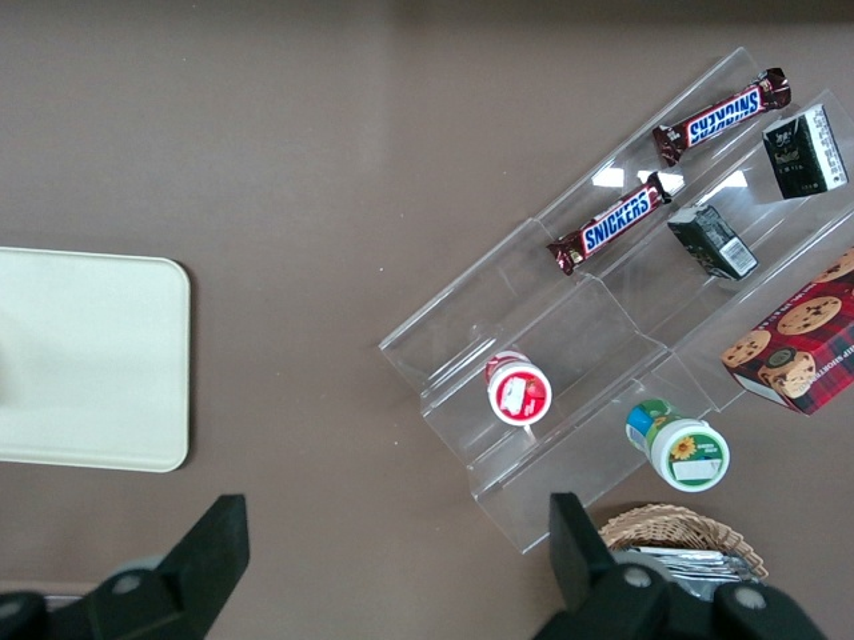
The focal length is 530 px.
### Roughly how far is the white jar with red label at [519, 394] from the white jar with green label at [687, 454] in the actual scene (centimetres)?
About 12.4 cm, straight-line.

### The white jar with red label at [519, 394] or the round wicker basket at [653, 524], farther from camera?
The round wicker basket is more distant.

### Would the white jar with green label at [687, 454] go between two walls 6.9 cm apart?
yep

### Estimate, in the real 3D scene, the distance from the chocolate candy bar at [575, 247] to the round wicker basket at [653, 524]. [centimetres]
Roughly 32.6 cm.

